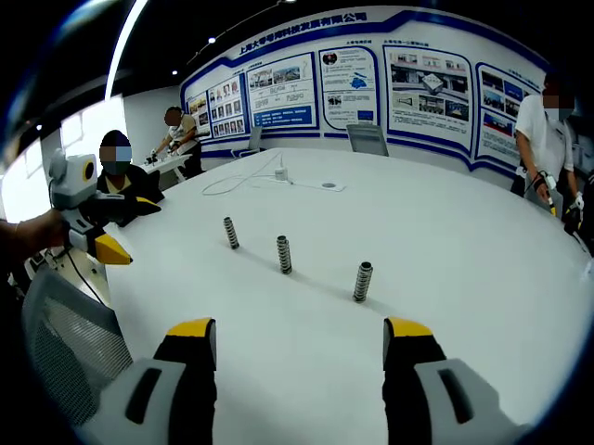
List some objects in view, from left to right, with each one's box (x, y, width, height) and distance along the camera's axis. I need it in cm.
- metal spring: [224, 217, 15, 32]; 30.9 cm
- gray mesh chair: [231, 126, 32, 32]; 268.1 cm
- white power adapter: [275, 167, 13, 15]; 60.7 cm
- metal spring: [277, 235, 15, 39]; 25.0 cm
- gray mesh chair: [346, 123, 43, 34]; 139.3 cm
- metal spring: [353, 261, 20, 41]; 19.4 cm

